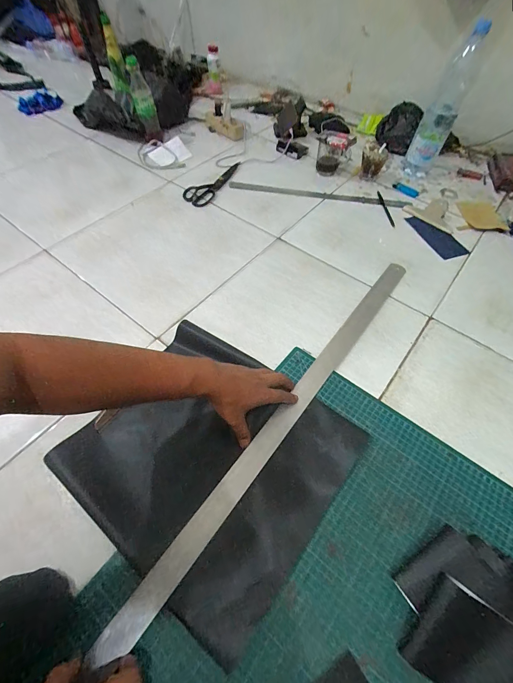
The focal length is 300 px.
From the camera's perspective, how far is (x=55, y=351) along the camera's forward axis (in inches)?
11.92

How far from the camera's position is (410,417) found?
0.52 meters

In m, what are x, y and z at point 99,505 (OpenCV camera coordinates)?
(-0.228, 0.239, 0.441)

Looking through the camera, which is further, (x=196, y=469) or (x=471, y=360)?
(x=471, y=360)

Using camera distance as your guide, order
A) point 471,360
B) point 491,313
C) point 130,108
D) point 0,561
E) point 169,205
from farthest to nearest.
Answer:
point 130,108
point 169,205
point 491,313
point 471,360
point 0,561

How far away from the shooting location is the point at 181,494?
45.3cm

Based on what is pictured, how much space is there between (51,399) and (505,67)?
5.001 feet

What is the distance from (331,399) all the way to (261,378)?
0.466 ft

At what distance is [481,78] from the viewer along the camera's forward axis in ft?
3.02

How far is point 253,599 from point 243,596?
0.041 feet

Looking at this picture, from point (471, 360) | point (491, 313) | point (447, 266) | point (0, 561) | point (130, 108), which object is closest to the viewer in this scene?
point (0, 561)

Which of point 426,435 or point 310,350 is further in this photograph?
point 310,350

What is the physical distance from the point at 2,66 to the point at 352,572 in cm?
189.8

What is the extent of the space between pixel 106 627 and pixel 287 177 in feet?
3.52

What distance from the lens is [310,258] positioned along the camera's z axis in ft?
2.42

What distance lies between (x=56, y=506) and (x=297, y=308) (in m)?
0.53

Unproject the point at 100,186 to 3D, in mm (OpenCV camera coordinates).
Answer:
(-458, -455, 893)

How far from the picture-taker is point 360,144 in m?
1.06

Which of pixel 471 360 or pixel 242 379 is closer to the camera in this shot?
pixel 242 379

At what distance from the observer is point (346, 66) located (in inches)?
43.32

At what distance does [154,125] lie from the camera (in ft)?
3.18

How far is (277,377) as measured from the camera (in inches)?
19.67

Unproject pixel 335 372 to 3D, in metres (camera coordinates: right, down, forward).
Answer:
(0.145, 0.058, 0.558)
